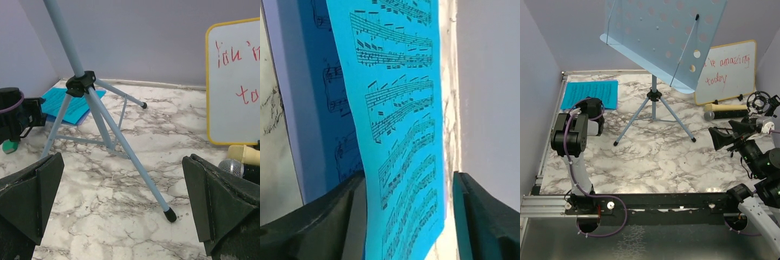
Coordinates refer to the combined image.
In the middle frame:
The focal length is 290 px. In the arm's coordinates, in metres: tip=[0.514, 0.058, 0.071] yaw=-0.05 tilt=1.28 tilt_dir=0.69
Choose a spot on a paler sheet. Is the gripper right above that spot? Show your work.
Paler sheet: at (284, 92)
Spot straight below the gripper: (331, 168)
Offset right in the picture ≈ -0.027 m
Offset up in the picture ≈ 0.044 m
Picture right, in the arm's axes = (cos(yaw), sin(yaw)) = (cos(-0.05), sin(-0.05)) = (0.999, -0.050)
Picture up, in the arm's axes = (-sin(yaw), cos(yaw)) = (0.050, 0.999)
Move = offset right * picture right + offset up * picture up = -0.027 * (0.999, -0.050) + 0.044 * (0.050, 0.999) = (-0.025, 0.045) m
New position = tip + move = (0.514, 0.058) + (-0.025, 0.045) = (0.489, 0.103) m
Distance to move = sqrt((-0.025)^2 + 0.045^2) = 0.051 m
Lined up (within 0.02 m)? 0.051 >= 0.02, so no
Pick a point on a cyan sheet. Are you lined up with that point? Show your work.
Cyan sheet: at (392, 107)
Spot straight below the gripper: (331, 168)
Offset right in the picture ≈ 0.059 m
Offset up in the picture ≈ 0.032 m
Picture right, in the arm's axes = (cos(yaw), sin(yaw)) = (cos(-0.05), sin(-0.05)) = (0.999, -0.050)
Picture up, in the arm's axes = (-sin(yaw), cos(yaw)) = (0.050, 0.999)
Move = offset right * picture right + offset up * picture up = 0.059 * (0.999, -0.050) + 0.032 * (0.050, 0.999) = (0.061, 0.029) m
New position = tip + move = (0.514, 0.058) + (0.061, 0.029) = (0.575, 0.087) m
Distance to move = sqrt(0.061^2 + 0.029^2) = 0.068 m
Lined up (within 0.02 m)? 0.068 >= 0.02, so no
